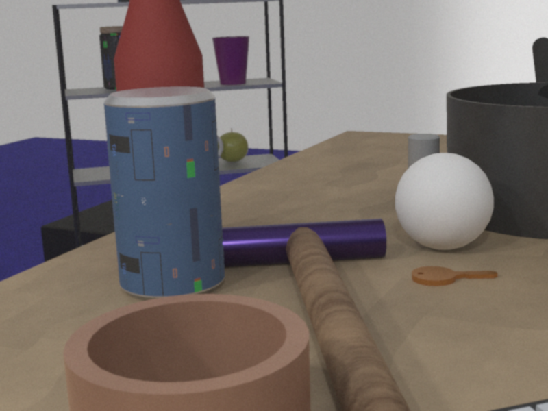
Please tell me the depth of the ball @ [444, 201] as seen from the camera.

52.3 cm

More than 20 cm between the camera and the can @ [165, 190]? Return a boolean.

true

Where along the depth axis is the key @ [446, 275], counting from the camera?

49.6 cm

